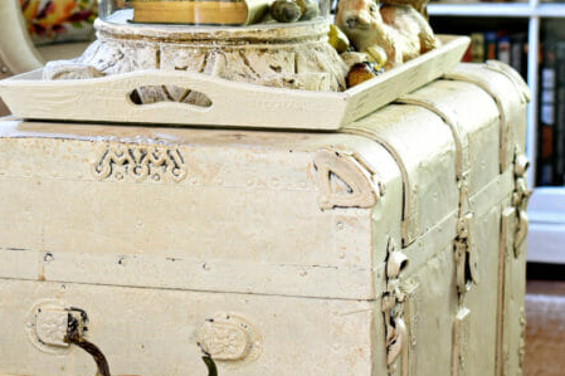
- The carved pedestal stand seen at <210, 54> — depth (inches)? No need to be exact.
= 95
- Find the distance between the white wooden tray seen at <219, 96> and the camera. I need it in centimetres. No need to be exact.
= 233
